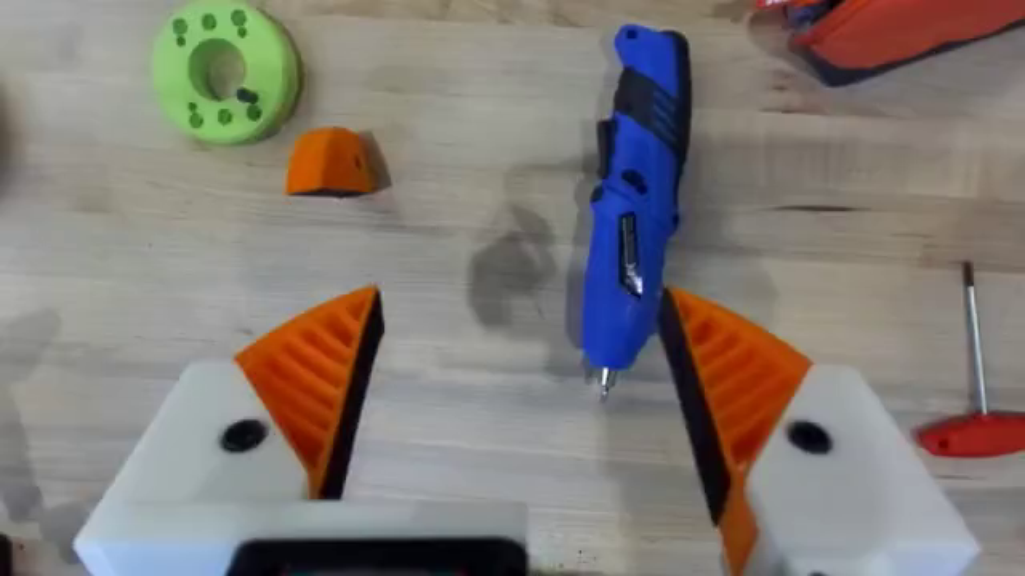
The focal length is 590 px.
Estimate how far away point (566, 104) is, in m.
0.373
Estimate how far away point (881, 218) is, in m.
0.371
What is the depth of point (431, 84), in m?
0.376
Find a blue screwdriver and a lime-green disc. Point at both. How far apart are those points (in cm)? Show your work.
Blue screwdriver: at (646, 130), depth ≈ 33.6 cm
Lime-green disc: at (212, 26), depth ≈ 36.8 cm
Gap across the image ≈ 27.6 cm
Depth gap = 36.8 - 33.6 = 3.2 cm
Total distance = √(gap across the image² + depth gap²) = √(27.6² + 3.2²) = 27.8 cm
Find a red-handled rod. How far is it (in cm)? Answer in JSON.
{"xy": [980, 434], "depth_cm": 37.2}
